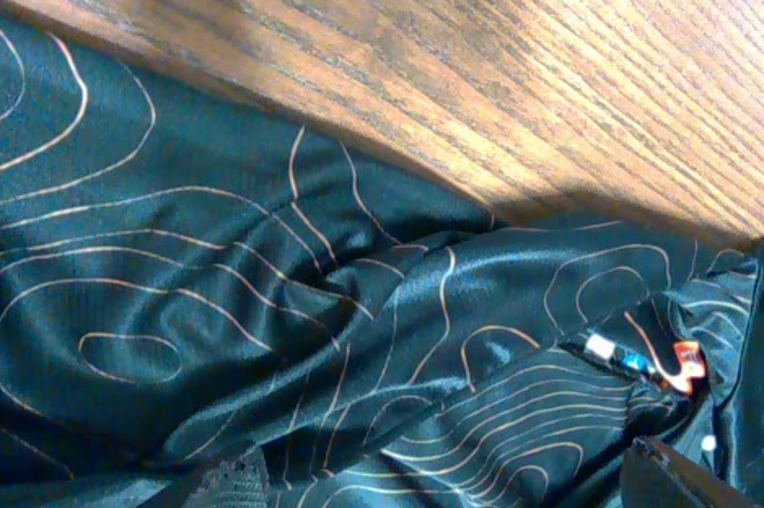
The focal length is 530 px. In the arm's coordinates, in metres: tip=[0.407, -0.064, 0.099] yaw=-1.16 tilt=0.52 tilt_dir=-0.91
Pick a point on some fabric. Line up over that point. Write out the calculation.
Fabric: at (207, 287)
Spot straight below the gripper: (301, 296)
Gap right in the picture ≈ -0.028 m
Gap up in the picture ≈ 0.007 m
Picture right, in the arm's axes = (cos(yaw), sin(yaw)) = (cos(-1.16), sin(-1.16)) = (0.399, -0.917)
Picture up, in the arm's axes = (-sin(yaw), cos(yaw)) = (0.917, 0.399)
Move = gap right × picture right + gap up × picture up = -0.028 × (0.399, -0.917) + 0.007 × (0.917, 0.399) = (-0.005, 0.028) m
Goal = tip + move = (0.407, -0.064) + (-0.005, 0.028) = (0.402, -0.036) m
Length of the move = √((-0.005)² + 0.028²) = 0.028 m
Lined up before moving (within 0.02 m)? 0.028 ≥ 0.02, so no
